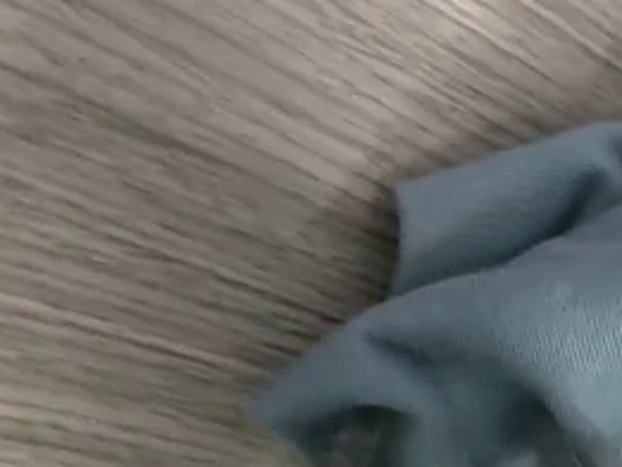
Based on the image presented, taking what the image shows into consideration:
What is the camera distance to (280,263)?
140 mm

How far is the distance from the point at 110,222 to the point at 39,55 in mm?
22

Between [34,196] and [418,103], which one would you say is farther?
[418,103]

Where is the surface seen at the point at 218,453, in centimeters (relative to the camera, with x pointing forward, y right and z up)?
(14.3, -1.4, -3.3)

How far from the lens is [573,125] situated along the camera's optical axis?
15.8 cm

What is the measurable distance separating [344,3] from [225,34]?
0.018 meters

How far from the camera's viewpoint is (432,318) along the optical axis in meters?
0.136

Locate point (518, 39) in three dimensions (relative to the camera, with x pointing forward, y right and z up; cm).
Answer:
(14.9, 3.3, 3.1)

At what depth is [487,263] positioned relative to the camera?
148 millimetres

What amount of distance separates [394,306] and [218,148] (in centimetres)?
3.4

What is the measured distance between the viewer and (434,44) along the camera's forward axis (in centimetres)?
14.3

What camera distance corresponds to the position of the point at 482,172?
147 millimetres

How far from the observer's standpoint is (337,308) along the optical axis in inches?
5.74

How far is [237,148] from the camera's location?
133 millimetres

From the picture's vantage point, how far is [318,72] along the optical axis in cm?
13.6

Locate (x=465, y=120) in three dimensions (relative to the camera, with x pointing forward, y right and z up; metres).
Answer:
(0.148, 0.025, 0.018)

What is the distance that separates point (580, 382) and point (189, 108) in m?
0.066
